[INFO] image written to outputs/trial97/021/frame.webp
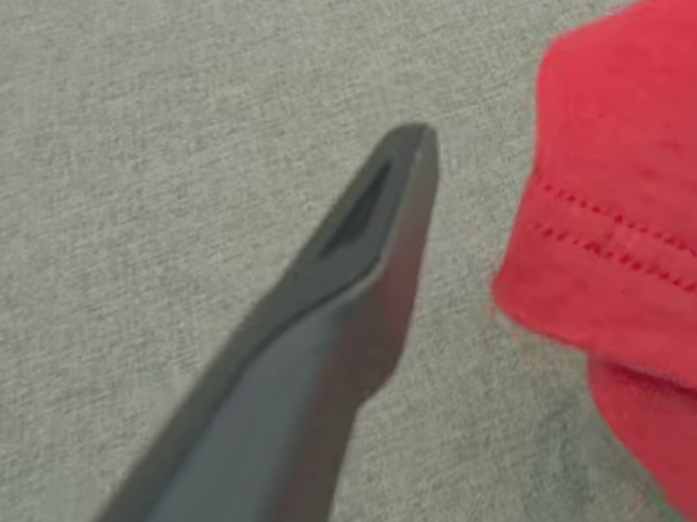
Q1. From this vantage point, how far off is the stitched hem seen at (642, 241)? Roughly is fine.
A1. About 11 centimetres

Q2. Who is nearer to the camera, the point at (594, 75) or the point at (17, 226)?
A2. The point at (594, 75)

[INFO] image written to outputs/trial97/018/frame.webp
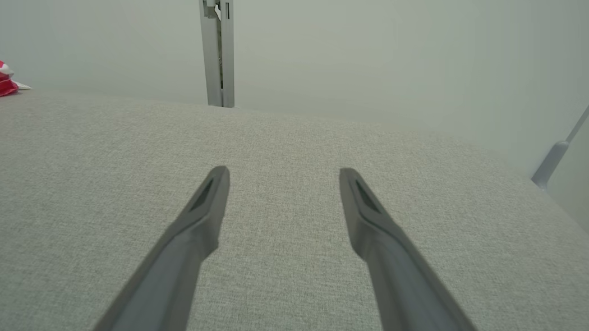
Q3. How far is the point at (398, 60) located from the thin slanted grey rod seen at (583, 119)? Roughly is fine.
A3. About 57 centimetres

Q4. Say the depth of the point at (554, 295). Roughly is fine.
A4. About 23 centimetres

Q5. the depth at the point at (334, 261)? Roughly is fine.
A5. About 23 centimetres

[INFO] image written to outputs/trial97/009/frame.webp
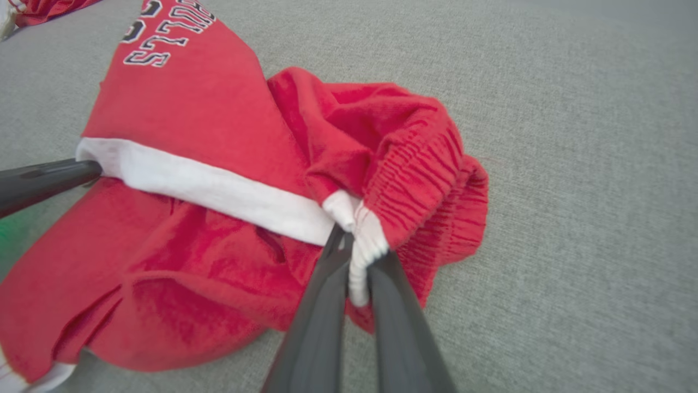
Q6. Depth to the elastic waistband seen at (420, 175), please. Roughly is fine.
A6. About 8 centimetres

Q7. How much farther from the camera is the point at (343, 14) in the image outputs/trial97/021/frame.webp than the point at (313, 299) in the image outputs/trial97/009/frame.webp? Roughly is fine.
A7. 19 centimetres

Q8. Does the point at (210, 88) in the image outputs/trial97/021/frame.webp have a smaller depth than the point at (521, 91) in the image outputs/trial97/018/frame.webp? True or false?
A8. True

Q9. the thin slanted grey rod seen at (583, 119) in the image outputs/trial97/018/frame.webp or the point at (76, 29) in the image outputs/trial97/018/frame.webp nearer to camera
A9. The point at (76, 29) in the image outputs/trial97/018/frame.webp

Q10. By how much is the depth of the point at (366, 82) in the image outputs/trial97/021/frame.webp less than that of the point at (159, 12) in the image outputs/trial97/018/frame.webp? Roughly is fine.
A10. 39 centimetres

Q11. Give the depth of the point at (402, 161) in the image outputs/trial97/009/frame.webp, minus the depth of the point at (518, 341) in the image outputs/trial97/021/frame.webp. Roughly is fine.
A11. -10 centimetres

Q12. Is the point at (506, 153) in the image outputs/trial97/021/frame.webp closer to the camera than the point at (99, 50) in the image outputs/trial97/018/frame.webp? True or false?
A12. True

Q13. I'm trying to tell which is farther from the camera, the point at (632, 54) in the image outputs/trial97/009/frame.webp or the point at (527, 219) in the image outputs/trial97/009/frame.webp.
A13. The point at (632, 54) in the image outputs/trial97/009/frame.webp

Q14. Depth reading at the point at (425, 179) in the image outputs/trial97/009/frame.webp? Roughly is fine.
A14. About 8 centimetres

